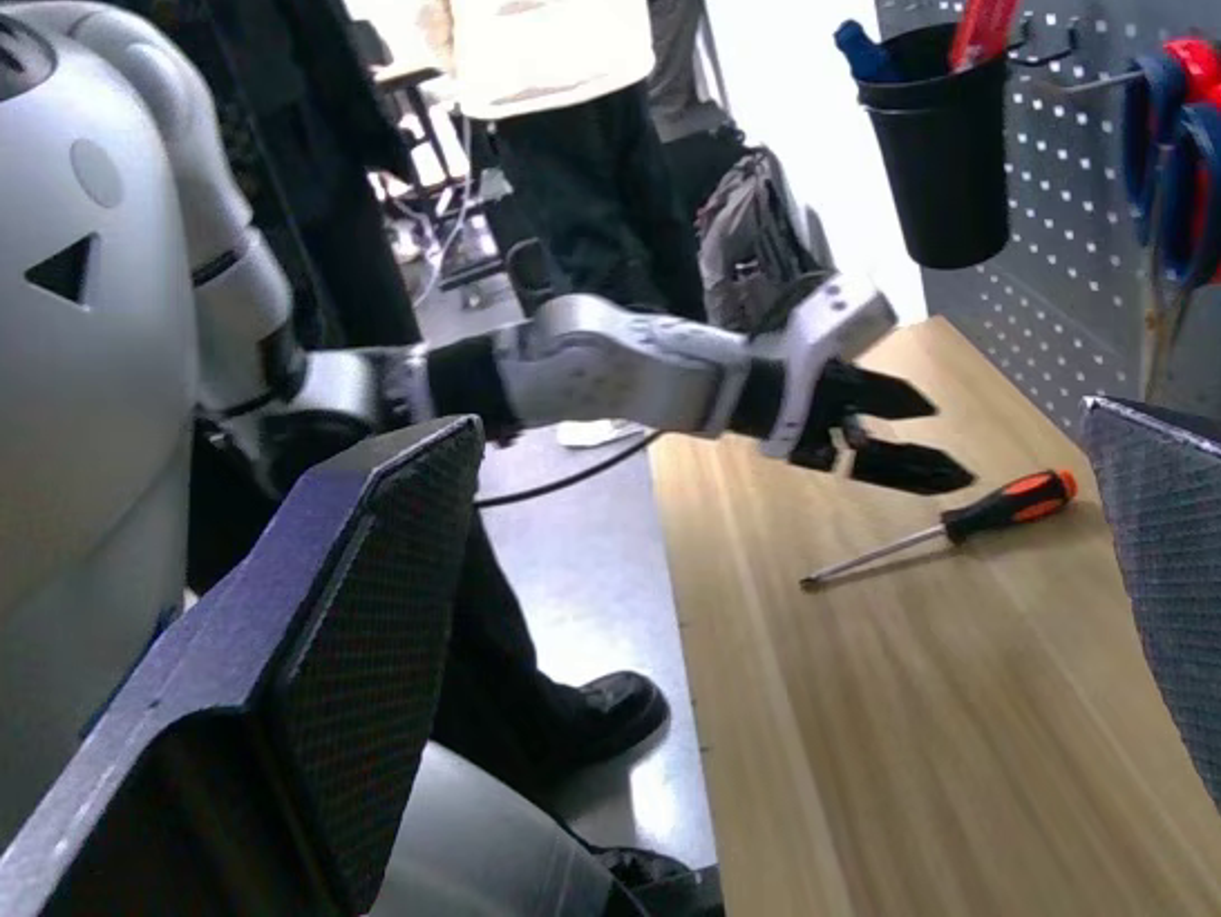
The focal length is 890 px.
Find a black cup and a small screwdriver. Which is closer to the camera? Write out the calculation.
Black cup: pixel (935, 121), depth ≈ 43.8 cm
Small screwdriver: pixel (1025, 502), depth ≈ 53.9 cm
Compare the depths: 43.8 < 53.9
Closer: black cup
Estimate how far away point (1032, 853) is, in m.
0.364
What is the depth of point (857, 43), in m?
0.440
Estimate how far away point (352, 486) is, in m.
0.076
